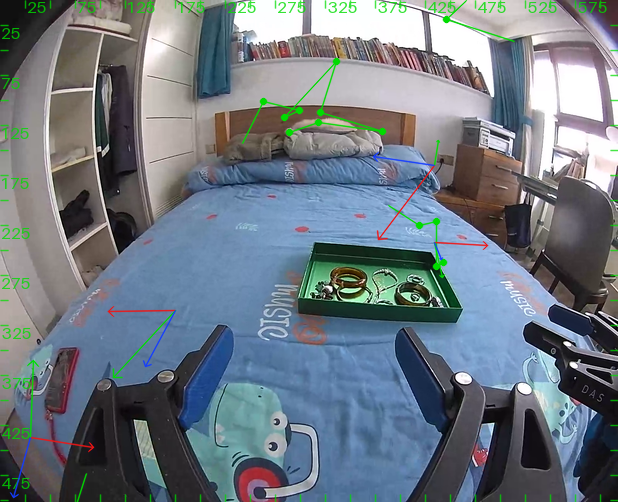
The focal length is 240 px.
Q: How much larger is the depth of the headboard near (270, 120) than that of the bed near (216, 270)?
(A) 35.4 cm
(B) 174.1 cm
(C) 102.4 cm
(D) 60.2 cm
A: C
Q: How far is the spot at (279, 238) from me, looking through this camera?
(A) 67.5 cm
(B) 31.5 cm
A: A
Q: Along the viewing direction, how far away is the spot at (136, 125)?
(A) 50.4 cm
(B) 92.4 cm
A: B
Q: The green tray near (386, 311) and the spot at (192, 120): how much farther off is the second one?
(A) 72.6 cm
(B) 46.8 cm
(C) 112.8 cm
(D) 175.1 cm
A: C
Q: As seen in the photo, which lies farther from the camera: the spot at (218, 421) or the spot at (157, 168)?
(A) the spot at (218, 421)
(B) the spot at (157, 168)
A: B
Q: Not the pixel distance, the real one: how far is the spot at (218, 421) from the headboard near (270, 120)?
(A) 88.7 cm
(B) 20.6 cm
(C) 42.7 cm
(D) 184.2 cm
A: D
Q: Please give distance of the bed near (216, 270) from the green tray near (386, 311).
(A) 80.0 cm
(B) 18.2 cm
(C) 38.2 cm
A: C
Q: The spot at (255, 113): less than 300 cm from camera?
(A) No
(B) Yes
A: B
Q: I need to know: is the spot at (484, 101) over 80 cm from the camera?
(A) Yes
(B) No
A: A
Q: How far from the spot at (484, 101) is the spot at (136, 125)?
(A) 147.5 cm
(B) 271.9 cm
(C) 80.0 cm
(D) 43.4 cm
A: B
